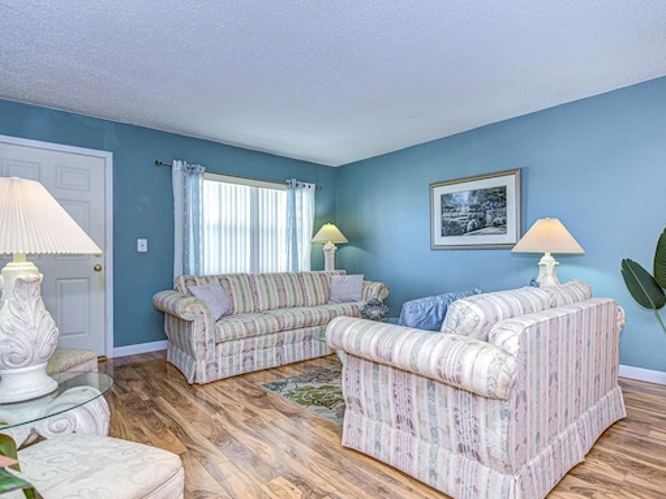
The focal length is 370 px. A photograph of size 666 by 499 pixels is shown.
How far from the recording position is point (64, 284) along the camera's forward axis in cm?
367

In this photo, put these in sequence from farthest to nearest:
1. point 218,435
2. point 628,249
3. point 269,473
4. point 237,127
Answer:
point 237,127 → point 628,249 → point 218,435 → point 269,473

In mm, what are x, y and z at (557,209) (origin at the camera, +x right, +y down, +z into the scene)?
(2079, -373, 3376)

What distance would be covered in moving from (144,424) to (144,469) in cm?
149

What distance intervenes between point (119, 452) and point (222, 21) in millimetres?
2162

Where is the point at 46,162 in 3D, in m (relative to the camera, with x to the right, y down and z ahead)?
(-2.64, -0.80, 3.61)

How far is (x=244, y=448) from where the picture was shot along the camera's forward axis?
2044mm

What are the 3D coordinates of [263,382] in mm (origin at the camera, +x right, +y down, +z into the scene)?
(-563, 1096, 3096)

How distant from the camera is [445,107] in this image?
11.1ft

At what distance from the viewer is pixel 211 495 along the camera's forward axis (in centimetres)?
166

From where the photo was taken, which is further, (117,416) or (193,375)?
(193,375)

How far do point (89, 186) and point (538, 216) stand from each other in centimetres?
438

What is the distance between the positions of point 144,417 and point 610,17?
3.69 meters

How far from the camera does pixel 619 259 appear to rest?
9.82 ft

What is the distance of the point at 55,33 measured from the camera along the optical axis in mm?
2339

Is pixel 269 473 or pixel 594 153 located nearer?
pixel 269 473

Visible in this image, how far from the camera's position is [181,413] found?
2525 millimetres

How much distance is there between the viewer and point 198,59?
2599 millimetres

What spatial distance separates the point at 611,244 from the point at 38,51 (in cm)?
447

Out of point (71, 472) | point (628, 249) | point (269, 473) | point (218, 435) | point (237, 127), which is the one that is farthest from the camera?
point (237, 127)

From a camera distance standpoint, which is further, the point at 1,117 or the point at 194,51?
the point at 1,117

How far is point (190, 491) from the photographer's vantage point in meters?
1.68

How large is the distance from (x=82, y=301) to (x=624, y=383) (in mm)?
4854
